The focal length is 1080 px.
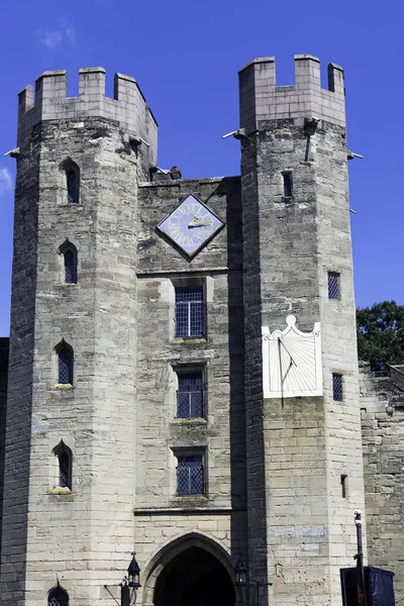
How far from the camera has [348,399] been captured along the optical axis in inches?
1016

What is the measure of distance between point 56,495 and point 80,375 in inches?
114

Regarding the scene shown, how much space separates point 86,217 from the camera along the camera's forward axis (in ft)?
88.9

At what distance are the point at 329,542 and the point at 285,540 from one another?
1.00 metres

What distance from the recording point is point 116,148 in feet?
91.6

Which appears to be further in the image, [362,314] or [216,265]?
[362,314]

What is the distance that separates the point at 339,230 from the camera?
1060 inches

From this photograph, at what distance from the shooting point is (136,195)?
28.3 m

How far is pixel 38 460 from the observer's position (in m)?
25.5

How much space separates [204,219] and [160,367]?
3.98 metres

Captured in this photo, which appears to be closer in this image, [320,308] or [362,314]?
[320,308]

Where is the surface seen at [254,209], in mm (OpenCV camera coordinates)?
(1292, -2321, 26875)

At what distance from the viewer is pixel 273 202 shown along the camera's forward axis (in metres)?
26.8

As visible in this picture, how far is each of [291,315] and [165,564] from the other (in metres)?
6.69

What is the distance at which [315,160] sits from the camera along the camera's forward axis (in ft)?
88.5

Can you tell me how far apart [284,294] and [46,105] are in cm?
811

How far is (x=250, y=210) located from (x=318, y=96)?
349cm

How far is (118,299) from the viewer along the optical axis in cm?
2692

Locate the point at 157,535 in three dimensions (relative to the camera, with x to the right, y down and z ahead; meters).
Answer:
(-1.08, 5.58, 25.94)

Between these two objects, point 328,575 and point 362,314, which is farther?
point 362,314

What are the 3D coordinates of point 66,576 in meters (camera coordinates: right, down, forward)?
(-3.10, 6.23, 24.67)
